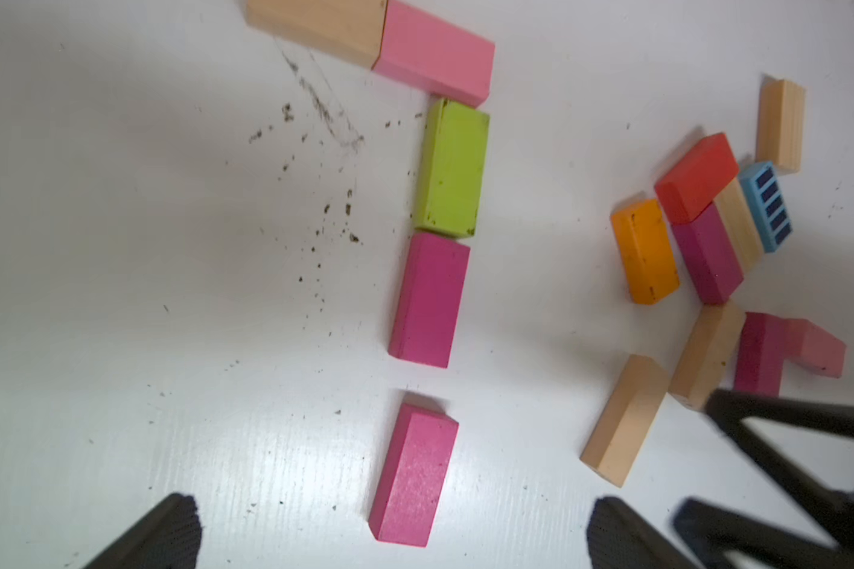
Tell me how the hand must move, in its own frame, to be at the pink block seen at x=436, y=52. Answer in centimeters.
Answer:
Right: 1.9cm, then up: 9.5cm, then forward: 16.2cm.
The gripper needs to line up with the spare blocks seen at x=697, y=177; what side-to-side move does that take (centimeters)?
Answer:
Right: 19.6cm.
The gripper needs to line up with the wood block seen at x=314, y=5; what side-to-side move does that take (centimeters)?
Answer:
Left: 3.6cm.
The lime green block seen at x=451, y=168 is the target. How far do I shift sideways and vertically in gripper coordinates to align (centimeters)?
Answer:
Right: 2.7cm, then up: 4.7cm.
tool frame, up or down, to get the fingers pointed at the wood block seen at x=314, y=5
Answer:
Up.
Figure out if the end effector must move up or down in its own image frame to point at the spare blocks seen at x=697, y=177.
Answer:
Up.
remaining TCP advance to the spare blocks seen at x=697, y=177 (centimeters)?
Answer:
20.2cm.
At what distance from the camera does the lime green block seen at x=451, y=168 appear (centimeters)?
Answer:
20.1cm.
